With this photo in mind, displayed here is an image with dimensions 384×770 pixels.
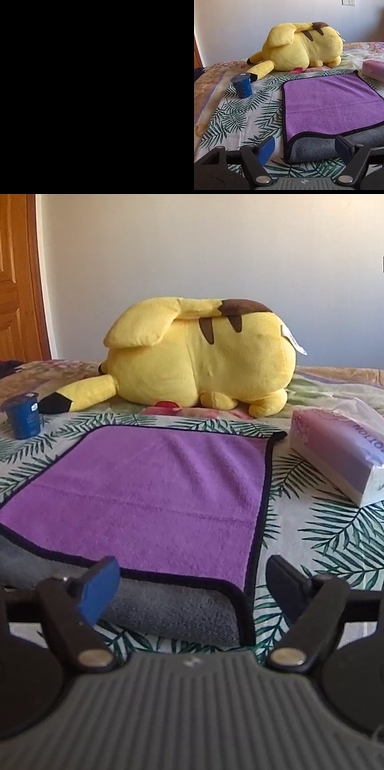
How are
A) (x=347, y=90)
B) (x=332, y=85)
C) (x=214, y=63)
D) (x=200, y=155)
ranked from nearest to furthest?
1. (x=200, y=155)
2. (x=347, y=90)
3. (x=332, y=85)
4. (x=214, y=63)

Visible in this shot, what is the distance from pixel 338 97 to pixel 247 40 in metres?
1.442

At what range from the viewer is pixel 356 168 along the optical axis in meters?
0.061

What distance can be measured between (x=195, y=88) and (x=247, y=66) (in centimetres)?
31.3

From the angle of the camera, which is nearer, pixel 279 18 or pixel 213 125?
pixel 213 125

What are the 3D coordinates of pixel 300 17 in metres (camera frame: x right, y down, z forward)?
(0.102, -0.868, 1.373)

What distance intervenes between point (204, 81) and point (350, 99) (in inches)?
24.86

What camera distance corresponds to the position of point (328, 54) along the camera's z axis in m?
0.593

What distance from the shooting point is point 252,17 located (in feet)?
4.408

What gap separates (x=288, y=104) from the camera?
35.8 cm

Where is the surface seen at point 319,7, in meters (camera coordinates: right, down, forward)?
(0.302, -0.987, 1.311)

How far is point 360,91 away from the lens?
37.2cm

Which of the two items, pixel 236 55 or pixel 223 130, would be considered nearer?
pixel 223 130

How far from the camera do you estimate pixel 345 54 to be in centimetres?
74.7

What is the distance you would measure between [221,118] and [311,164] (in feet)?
0.898

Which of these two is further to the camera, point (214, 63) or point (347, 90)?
point (214, 63)

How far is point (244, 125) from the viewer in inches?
12.60

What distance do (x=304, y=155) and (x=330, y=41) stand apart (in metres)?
0.517

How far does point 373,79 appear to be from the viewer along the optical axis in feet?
1.436

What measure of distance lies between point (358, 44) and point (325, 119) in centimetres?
79.4

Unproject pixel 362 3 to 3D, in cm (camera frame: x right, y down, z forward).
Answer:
(83.8, -114.0, 123.8)

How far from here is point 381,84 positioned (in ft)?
1.305

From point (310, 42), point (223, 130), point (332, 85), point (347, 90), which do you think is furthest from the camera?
point (310, 42)
